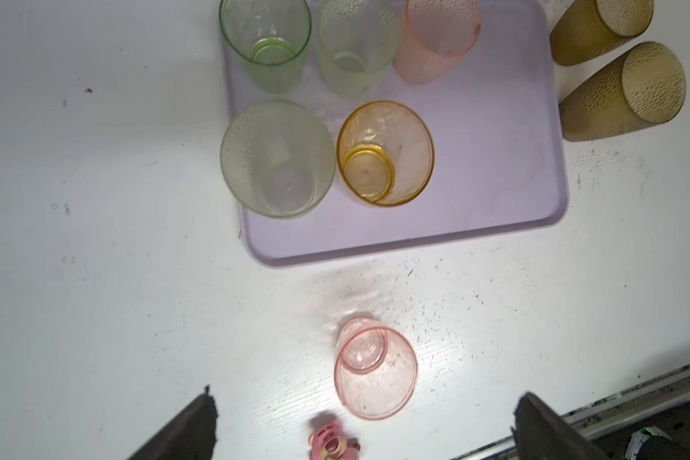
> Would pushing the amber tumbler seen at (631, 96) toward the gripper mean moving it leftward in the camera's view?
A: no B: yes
B
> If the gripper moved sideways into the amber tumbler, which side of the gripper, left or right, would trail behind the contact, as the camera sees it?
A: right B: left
B
